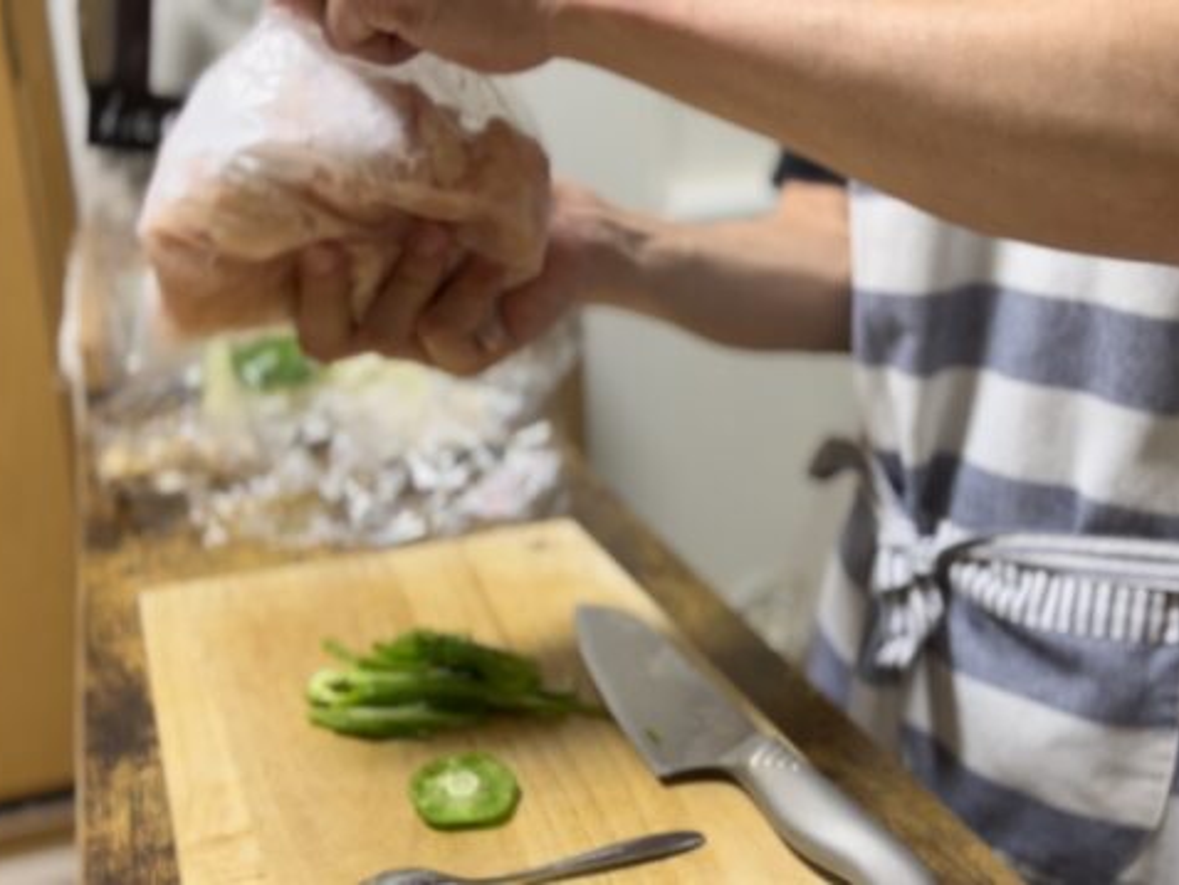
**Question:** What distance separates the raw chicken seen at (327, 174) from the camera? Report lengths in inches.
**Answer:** 45.4 in.

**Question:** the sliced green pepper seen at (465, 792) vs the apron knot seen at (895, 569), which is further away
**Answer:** The apron knot.

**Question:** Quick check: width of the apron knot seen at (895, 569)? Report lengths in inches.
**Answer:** 2.1 in.

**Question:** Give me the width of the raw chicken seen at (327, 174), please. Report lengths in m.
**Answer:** 0.188 m.

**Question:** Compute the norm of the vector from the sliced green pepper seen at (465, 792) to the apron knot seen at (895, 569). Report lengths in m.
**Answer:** 0.290 m.

